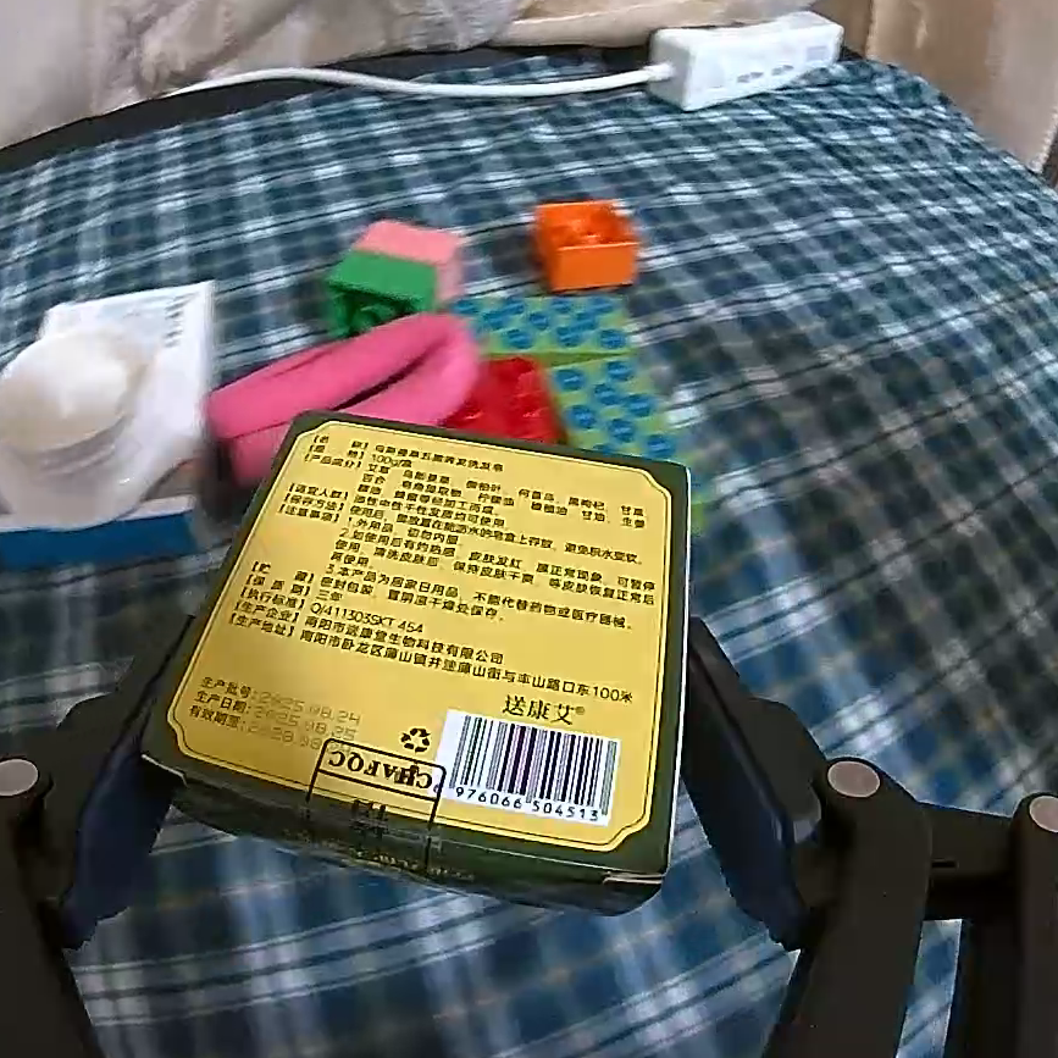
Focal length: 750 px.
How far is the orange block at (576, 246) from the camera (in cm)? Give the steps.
Actual span ≈ 4.0 cm
Edge pixels: (533, 251), (640, 240)
Span in the image = √((640 − 533)² + (251 − 240)²) = 108 px
Depth = focal length × actual span / span in the image = 750 × 4.0 / 108 = 27.8 cm
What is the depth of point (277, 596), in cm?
9.6
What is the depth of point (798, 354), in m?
0.252
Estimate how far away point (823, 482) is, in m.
0.211
